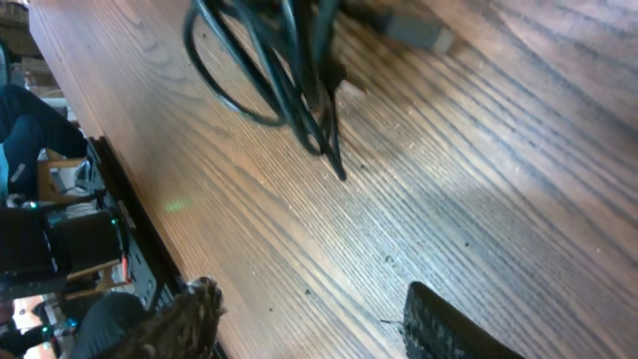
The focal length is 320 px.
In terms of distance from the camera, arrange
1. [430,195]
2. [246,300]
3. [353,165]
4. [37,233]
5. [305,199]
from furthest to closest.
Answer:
1. [37,233]
2. [246,300]
3. [305,199]
4. [353,165]
5. [430,195]

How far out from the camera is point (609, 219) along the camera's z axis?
0.119m

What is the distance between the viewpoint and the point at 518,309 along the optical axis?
0.145 m

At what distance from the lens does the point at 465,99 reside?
14.5 cm

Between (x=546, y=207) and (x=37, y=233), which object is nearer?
(x=546, y=207)

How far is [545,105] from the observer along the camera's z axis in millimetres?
126

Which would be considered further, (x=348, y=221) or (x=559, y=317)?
(x=348, y=221)

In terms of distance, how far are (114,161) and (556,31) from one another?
0.505 m

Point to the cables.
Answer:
(284, 74)

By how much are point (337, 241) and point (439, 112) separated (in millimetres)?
102

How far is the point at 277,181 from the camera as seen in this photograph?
23.8 cm

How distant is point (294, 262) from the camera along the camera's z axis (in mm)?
240

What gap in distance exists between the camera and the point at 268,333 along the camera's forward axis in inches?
10.95

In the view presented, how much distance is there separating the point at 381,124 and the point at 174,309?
0.136 m

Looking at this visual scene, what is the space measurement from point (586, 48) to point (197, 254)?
0.340 meters

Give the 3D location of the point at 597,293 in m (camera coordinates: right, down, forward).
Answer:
(0.110, 0.045, 0.125)

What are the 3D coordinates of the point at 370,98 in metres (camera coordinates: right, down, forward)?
(0.030, -0.044, 0.177)

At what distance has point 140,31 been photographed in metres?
0.344
